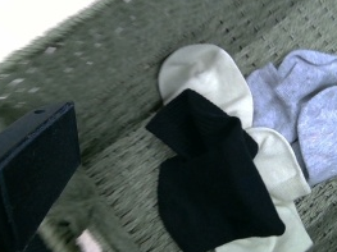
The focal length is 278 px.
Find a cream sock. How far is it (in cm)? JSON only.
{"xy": [204, 72], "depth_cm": 25.5}
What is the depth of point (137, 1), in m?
0.17
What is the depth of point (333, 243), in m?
0.25
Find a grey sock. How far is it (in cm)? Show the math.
Position in the image: (305, 110)
Opposite edges: (315, 183), (331, 86)
Size in the image = sqrt((331 - 315)^2 + (183 - 86)^2) = 98 px
True size ≈ 8.3 cm
Depth = focal length * true size / size in the image = 278 * 8.3 / 98 = 23.5 cm
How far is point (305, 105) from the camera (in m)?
0.23
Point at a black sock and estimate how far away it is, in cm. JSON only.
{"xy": [210, 182], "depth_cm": 20.9}
